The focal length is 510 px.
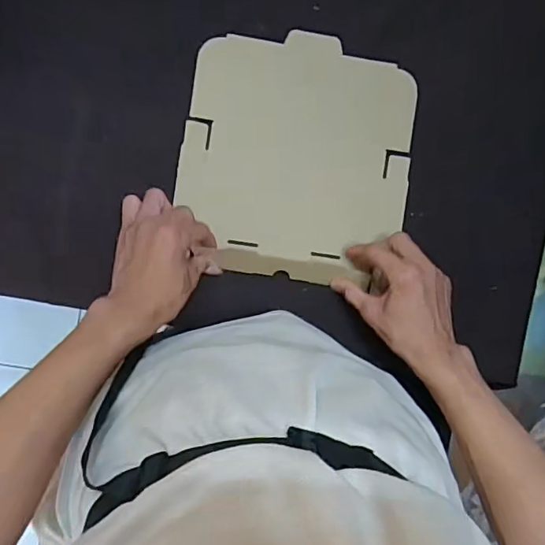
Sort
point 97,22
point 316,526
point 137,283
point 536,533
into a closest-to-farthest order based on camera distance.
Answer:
point 316,526, point 536,533, point 137,283, point 97,22

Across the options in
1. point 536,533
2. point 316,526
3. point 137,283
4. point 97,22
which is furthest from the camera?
point 97,22

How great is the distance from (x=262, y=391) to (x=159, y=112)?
0.353m

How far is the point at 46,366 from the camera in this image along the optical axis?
392 mm

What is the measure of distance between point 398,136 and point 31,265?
1.437 ft

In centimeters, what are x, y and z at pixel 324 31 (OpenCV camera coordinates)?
(6.0, -28.0, 58.7)

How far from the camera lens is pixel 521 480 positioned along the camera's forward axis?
0.387m

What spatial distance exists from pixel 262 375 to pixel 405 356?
0.186 metres

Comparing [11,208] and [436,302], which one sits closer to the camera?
[436,302]

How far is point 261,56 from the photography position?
0.571 m

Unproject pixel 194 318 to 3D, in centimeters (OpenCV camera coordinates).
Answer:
(-9.0, 5.3, 58.5)

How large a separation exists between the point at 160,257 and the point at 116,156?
0.166 m

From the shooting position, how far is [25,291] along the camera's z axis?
0.558 m

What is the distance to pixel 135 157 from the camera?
56.0cm

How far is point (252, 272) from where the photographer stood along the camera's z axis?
56.3 cm

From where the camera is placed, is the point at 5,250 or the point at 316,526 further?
the point at 5,250

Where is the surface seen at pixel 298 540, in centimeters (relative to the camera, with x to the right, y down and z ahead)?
(1.1, 12.0, 22.6)

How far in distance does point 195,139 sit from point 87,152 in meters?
0.121

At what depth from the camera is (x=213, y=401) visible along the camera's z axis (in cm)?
34.1

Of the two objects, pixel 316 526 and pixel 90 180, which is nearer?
pixel 316 526

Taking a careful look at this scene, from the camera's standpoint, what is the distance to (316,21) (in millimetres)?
582

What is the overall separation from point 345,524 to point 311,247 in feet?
1.233

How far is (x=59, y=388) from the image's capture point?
37.2 cm
